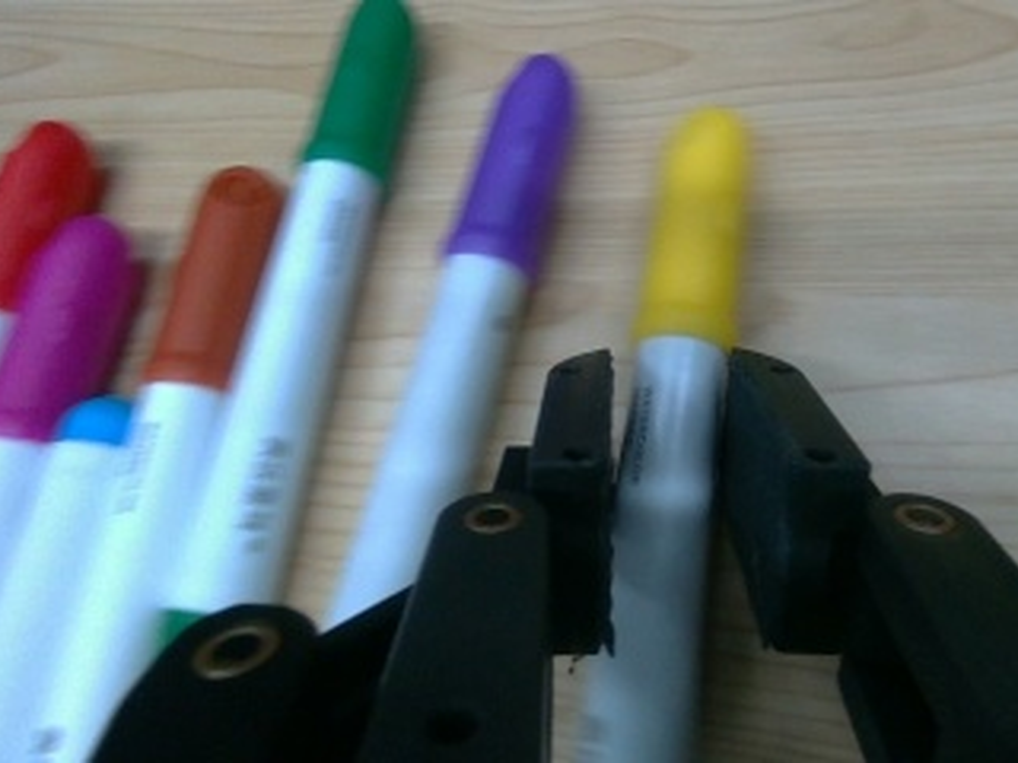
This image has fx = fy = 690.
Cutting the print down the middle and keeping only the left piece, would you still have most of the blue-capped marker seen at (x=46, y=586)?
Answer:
Yes.
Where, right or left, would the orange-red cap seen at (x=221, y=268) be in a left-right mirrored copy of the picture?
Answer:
Right.
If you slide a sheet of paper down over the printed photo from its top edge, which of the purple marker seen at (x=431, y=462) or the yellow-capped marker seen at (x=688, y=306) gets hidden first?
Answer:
The yellow-capped marker.
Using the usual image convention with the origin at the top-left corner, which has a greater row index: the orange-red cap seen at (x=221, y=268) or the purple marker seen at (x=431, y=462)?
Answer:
The purple marker.
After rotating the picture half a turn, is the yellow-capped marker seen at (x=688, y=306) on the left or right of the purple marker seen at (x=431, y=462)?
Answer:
Left.
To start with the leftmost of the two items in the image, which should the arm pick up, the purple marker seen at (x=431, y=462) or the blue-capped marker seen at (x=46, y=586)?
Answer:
The blue-capped marker.
